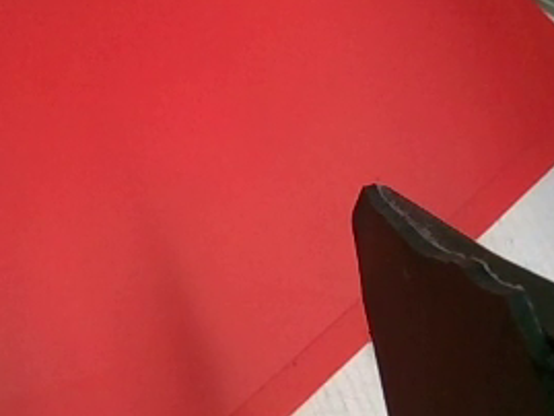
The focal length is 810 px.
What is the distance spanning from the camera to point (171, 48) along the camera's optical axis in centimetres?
33.1

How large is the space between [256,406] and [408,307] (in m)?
0.187

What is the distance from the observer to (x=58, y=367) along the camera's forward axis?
0.293 metres

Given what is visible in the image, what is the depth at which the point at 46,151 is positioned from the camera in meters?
0.313

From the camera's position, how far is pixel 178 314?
304 millimetres

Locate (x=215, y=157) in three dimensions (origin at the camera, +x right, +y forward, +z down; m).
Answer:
(-0.025, 0.322, -0.020)

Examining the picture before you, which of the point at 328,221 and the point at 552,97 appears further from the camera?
the point at 552,97

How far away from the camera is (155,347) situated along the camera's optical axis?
0.300 m

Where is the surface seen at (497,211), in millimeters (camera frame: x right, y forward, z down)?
(86, 332, 0)

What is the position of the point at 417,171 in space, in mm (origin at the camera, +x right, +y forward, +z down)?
(55, 331, -15)

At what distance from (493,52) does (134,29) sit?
0.152 metres

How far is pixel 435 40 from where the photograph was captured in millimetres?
347

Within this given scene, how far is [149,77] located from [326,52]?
0.075 meters

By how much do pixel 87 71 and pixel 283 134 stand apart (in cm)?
8.5

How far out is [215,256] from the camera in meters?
0.311

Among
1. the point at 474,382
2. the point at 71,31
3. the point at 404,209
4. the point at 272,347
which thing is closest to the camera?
the point at 474,382

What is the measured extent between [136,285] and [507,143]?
16.0cm

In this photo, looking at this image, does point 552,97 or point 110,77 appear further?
point 552,97

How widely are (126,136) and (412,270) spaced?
0.709ft

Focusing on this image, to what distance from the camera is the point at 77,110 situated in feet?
1.049

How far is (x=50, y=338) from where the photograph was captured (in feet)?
0.968

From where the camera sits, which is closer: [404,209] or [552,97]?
[404,209]

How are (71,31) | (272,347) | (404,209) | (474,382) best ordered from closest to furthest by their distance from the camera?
(474,382), (404,209), (272,347), (71,31)
